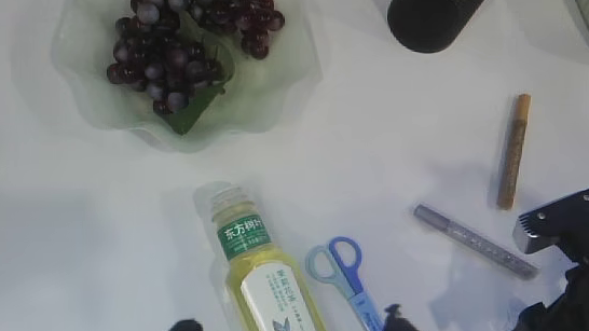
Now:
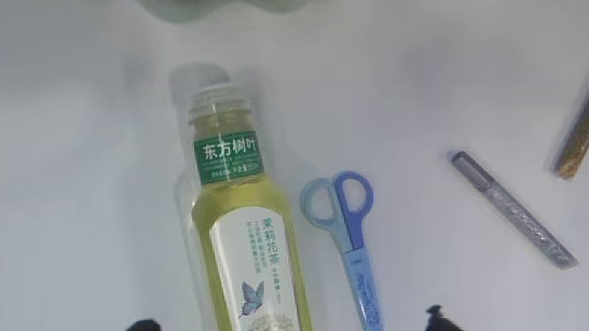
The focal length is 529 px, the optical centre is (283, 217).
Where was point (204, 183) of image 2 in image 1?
[230, 259]
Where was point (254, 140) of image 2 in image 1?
[260, 221]
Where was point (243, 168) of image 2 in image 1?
[255, 240]
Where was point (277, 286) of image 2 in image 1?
[299, 319]
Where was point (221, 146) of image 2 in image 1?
[237, 227]
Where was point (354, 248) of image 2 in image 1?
[356, 293]
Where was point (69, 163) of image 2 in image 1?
[130, 270]
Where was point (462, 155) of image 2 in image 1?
[420, 207]
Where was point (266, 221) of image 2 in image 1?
[280, 272]
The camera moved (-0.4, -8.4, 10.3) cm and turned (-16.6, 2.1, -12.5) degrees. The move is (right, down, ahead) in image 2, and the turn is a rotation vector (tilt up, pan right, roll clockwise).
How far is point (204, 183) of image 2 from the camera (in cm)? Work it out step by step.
Match in image 1: (230, 259)
Lens distortion: small
With the camera's turn undone = (230, 259) rotated by (16.6, -2.1, 12.5) degrees = (218, 90)
Parallax in y = 90 - 183 = -93 px
Pixels from centre = 90 - 217 = -127 px
Depth = (focal length × move down - pixels from centre × move ahead) / parallax = (529 × (-8.4) - (-127) × 10.3) / (-93) = (-4443.6 - (-1308.1)) / (-93) = -3135.5 / (-93) = 33.7 cm
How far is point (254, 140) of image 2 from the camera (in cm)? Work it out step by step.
Match in image 1: (260, 221)
Lens distortion: small
With the camera's turn undone = (260, 221) rotated by (16.6, -2.1, 12.5) degrees = (256, 57)
Parallax in y = 57 - 140 = -83 px
Pixels from centre = 57 - 217 = -160 px
Depth = (focal length × move down - pixels from centre × move ahead) / parallax = (529 × (-8.4) - (-160) × 10.3) / (-83) = (-4443.6 - (-1648)) / (-83) = -2795.6 / (-83) = 33.7 cm
